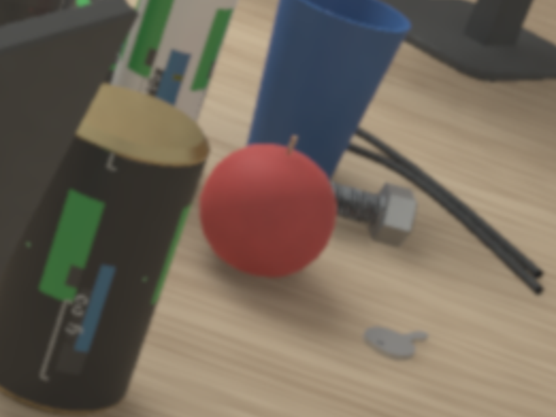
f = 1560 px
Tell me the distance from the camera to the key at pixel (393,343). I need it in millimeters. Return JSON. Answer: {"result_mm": 788}
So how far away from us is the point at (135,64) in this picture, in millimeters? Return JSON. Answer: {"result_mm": 869}
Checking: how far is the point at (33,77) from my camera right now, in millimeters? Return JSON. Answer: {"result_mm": 353}
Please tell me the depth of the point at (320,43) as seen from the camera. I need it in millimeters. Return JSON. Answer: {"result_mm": 918}
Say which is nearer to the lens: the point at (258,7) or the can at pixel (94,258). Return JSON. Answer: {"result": "can at pixel (94,258)"}
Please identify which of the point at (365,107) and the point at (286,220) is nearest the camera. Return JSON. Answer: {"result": "point at (286,220)"}
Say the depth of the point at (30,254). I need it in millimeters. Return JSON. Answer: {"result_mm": 605}
